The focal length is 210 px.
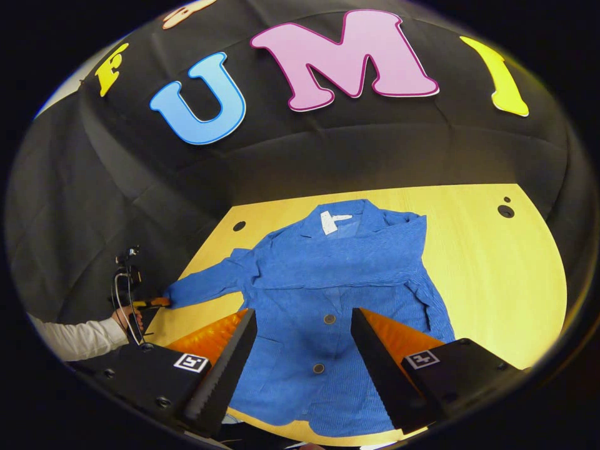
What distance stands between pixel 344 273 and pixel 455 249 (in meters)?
0.258

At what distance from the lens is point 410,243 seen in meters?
0.373

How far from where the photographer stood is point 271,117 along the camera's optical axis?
0.453 m

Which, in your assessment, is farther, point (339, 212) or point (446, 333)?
point (339, 212)

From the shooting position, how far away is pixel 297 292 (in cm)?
40.2

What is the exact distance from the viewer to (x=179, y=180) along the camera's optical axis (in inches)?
26.97

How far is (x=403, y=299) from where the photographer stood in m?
0.296

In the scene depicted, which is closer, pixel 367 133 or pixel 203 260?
pixel 367 133

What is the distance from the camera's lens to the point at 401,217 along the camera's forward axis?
1.449ft

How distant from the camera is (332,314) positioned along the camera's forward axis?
330 mm

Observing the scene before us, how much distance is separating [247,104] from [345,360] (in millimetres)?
663

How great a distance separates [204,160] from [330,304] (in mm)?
627

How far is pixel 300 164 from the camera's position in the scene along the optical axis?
22.52 inches

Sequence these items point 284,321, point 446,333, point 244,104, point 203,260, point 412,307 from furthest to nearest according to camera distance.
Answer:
point 203,260 > point 244,104 > point 284,321 > point 412,307 > point 446,333

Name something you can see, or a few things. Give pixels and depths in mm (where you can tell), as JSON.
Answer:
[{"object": "blue button-front jacket", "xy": [334, 281], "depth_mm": 388}, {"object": "white sleeve", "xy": [77, 337]}, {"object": "yellow wooden table", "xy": [496, 275]}]

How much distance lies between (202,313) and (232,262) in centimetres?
19.5

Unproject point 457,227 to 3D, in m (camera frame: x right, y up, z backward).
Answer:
(0.376, -0.003, -0.369)

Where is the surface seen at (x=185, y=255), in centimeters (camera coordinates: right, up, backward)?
(-64.1, -19.0, -98.5)
